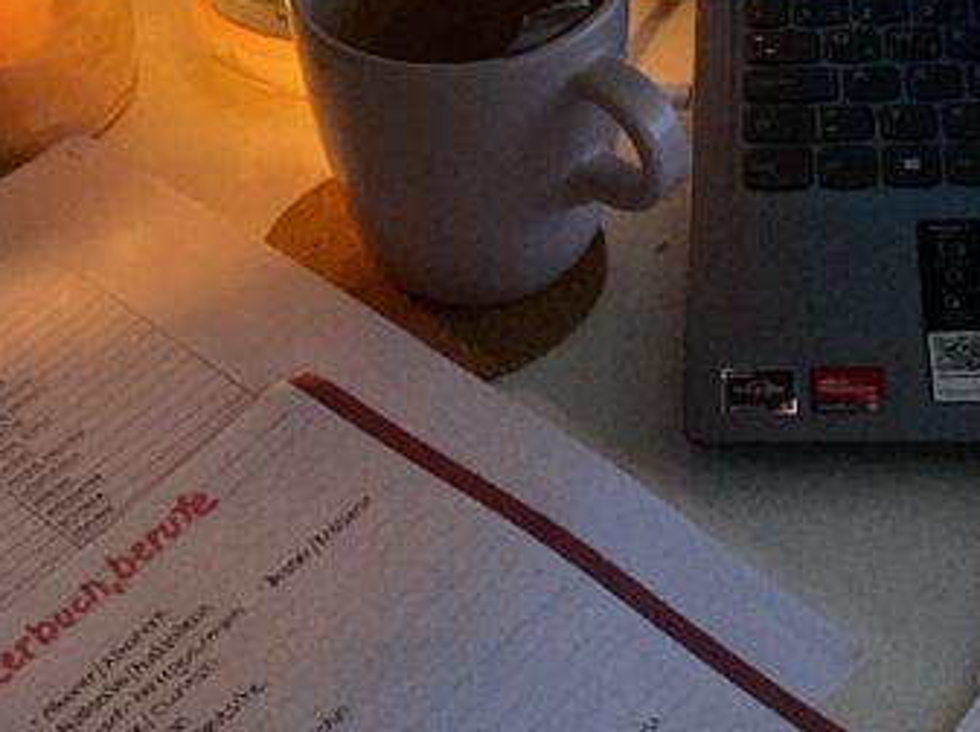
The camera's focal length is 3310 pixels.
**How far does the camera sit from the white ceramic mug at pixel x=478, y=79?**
30.3 inches

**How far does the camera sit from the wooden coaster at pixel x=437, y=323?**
32.2 inches

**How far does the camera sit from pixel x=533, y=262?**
32.1 inches

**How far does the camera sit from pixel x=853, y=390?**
30.7 inches

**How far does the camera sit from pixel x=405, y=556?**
29.3 inches

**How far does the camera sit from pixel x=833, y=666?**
28.6 inches

